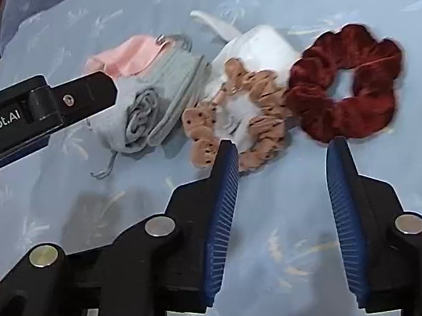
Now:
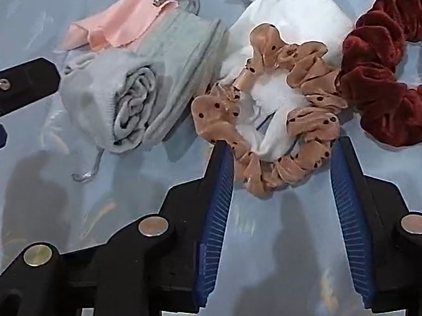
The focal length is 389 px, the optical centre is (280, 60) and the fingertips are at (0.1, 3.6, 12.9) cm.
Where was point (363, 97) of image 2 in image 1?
[299, 107]
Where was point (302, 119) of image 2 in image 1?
[258, 124]
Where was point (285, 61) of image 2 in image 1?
[247, 83]
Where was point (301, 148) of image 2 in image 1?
[258, 144]
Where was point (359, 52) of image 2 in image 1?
[298, 77]
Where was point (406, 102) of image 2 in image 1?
[329, 111]
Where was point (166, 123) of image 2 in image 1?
[164, 129]
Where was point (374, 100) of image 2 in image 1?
[306, 109]
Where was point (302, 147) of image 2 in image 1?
[258, 143]
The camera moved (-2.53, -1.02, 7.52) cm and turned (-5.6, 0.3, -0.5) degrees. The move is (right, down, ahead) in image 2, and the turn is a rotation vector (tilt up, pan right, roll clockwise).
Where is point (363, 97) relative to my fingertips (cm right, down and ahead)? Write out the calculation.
In image 1: (299, 107)
Lens distortion: small
Corrected for the turn = (299, 107) rotated by (5.6, -0.3, 0.5) degrees = (297, 69)
Parallax in x = 297 - 363 = -66 px
Pixels from centre = 297 - 280 = 17 px
Depth = (focal length · move right - pixels from centre · move ahead) / parallax = (389 · (-2.53) - 17 · 7.52) / (-66) = (-984.17 - 127.84) / (-66) = -1112.01 / (-66) = 16.8 cm
Right of the camera = (x - centre x) · depth / focal length = (363 - 280) · 16.8 / 389 = 3.6 cm
Down from the camera = (y - centre y) · depth / focal length = (97 - 60) · 16.8 / 389 = 1.6 cm
From the fingertips = (right, down, depth) - fingertips = (3.6, 1.6, 16.8) - (0.1, 3.6, 12.9) = (3.5, -2.0, 3.9) cm
Between the fingers? no
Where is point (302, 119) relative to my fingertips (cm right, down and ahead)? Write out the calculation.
In image 1: (258, 124)
Lens distortion: small
Corrected for the turn = (258, 124) rotated by (5.6, -0.3, 0.5) degrees = (256, 85)
Parallax in x = 256 - 302 = -46 px
Pixels from centre = 256 - 280 = -24 px
Depth = (focal length · move right - pixels from centre · move ahead) / parallax = (389 · (-2.53) - (-24) · 7.52) / (-46) = (-984.17 - (-180.48)) / (-46) = -803.69 / (-46) = 17.5 cm
Right of the camera = (x - centre x) · depth / focal length = (302 - 280) · 17.5 / 389 = 1.0 cm
Down from the camera = (y - centre y) · depth / focal length = (119 - 60) · 17.5 / 389 = 2.7 cm
From the fingertips = (right, down, depth) - fingertips = (1.0, 2.7, 17.5) - (0.1, 3.6, 12.9) = (0.9, -0.9, 4.6) cm
Between the fingers? no
